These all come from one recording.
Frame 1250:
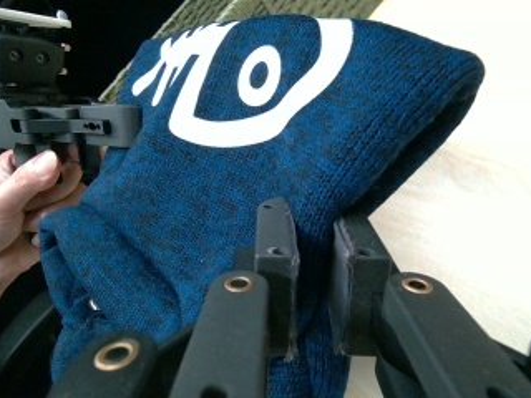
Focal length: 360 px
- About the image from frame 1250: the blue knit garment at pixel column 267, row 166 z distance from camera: 12.8 centimetres.
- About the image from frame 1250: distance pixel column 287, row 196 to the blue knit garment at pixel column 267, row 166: 2.6 centimetres.
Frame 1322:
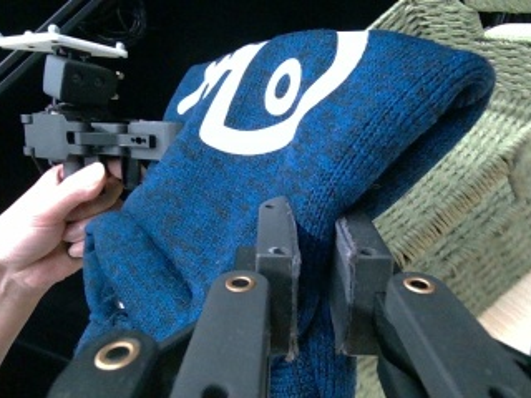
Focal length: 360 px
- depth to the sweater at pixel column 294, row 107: 13.3 centimetres.
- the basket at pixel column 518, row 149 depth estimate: 20.7 centimetres.
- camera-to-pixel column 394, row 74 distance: 9.2 centimetres.
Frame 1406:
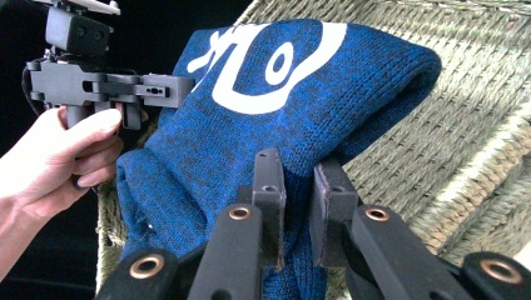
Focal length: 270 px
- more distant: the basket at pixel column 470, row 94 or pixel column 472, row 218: The basket at pixel column 470, row 94.
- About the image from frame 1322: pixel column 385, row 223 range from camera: 37.3 centimetres.
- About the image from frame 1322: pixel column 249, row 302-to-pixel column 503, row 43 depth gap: 28.6 centimetres.
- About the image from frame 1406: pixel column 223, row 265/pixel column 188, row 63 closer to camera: Pixel column 223, row 265.
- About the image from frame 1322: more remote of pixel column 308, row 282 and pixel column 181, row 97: Pixel column 181, row 97.
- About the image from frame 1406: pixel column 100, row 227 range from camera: 24.1 centimetres.
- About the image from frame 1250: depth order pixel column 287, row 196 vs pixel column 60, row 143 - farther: Pixel column 60, row 143.
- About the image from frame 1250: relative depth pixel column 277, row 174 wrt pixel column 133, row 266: -5.1 centimetres.
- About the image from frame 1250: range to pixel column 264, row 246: 7.8 centimetres.
